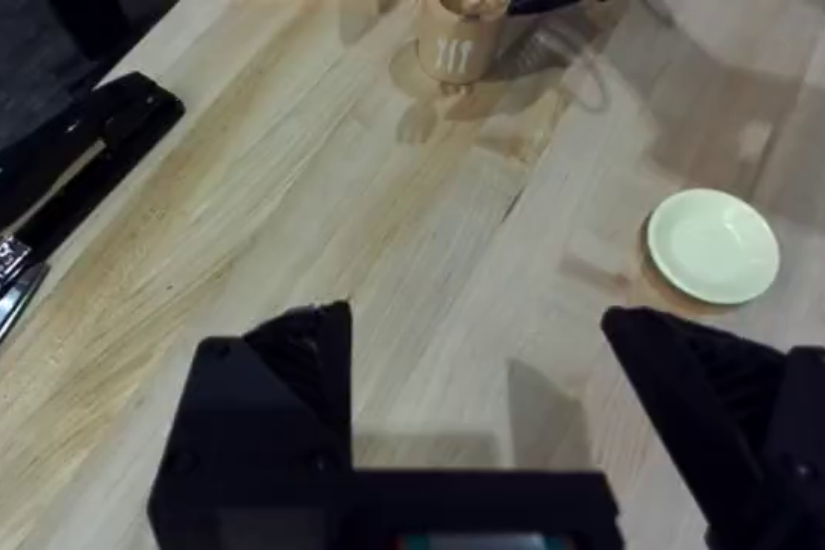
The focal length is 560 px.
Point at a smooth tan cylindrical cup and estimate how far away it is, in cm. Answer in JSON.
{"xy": [457, 35], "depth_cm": 37.8}
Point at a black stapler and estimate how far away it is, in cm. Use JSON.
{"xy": [9, 214], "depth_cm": 33.4}
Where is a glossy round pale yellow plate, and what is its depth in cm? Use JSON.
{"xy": [712, 243], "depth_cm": 36.0}
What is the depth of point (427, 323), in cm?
34.9
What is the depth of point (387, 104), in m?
0.413
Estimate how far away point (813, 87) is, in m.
0.410
